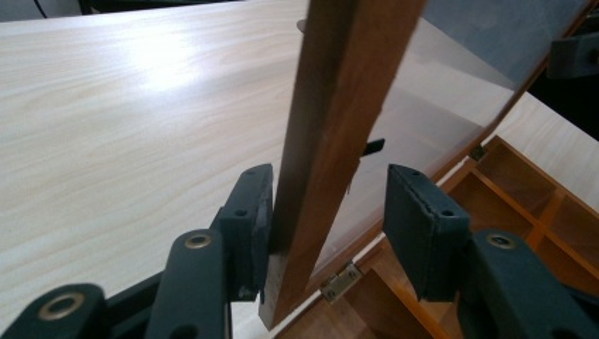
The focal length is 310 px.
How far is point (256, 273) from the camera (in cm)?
7.8
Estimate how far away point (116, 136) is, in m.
0.23
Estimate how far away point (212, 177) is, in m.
0.23
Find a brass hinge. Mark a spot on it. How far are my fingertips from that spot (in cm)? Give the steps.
Where the fingertips would meet: pixel (325, 190), depth ≈ 11.4 cm
Brass hinge: pixel (344, 278), depth ≈ 15.9 cm
Forward = object depth - fingertip depth = 15.9 - 11.4 = 4.5 cm
Right of the fingertips ≈ 1.3 cm
Down from the fingertips ≈ 4.9 cm
Straight-line distance = √(forward² + right² + down²) = √(4.5² + 1.3² + 4.9²) = 6.8 cm
